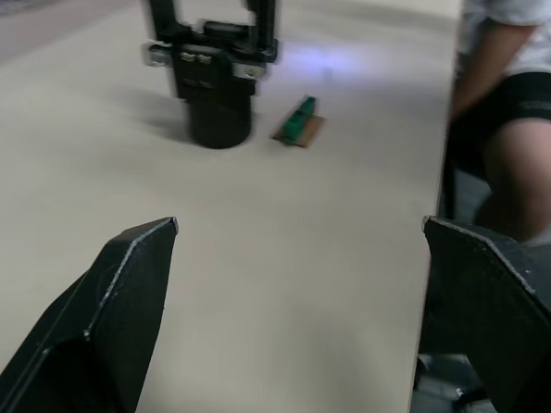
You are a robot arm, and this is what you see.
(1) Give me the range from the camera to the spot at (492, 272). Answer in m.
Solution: 0.072 m
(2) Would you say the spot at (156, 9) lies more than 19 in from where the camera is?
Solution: no
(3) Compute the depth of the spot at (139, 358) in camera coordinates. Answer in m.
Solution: 0.073 m
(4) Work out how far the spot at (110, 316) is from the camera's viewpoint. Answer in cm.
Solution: 6.2 cm
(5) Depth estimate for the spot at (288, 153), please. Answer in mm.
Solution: 259 mm
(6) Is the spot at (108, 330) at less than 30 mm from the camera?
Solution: no
